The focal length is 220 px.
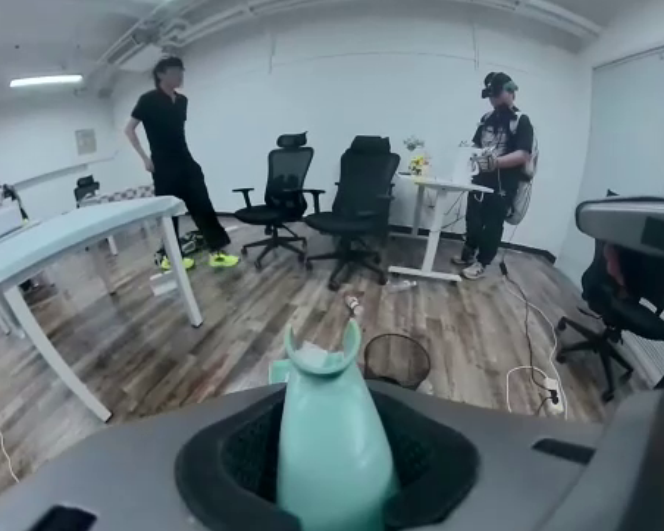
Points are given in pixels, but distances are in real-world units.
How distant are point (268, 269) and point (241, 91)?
2.71 m

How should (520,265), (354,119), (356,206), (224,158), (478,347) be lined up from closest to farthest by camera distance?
(478,347) < (356,206) < (520,265) < (354,119) < (224,158)

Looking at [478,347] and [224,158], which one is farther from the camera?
[224,158]

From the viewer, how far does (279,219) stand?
1809 mm

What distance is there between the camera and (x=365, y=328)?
4.033ft

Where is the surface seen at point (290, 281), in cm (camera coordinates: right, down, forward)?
(-32.1, 12.4, 167.7)

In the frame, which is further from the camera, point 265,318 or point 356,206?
point 356,206

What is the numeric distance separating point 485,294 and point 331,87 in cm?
277.9

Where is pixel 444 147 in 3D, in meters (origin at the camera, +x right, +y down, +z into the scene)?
(1.299, -1.359, 2.259)

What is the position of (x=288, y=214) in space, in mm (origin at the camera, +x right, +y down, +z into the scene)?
(-375, -451, 1883)

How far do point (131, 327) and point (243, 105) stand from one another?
3.10m

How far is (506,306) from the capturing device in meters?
1.41

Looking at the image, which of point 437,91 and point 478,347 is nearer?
point 478,347

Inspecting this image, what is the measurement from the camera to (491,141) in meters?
1.38

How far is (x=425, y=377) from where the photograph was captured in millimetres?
660

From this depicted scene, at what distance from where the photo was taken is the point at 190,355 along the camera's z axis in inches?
39.04

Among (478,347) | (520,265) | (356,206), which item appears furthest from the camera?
(520,265)

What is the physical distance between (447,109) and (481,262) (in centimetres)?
175.2

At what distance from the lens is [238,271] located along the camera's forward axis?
71.15 inches

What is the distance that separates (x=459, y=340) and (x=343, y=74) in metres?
2.97

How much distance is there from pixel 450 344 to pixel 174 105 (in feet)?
7.94

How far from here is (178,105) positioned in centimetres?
123.9

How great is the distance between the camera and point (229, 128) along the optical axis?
2840mm
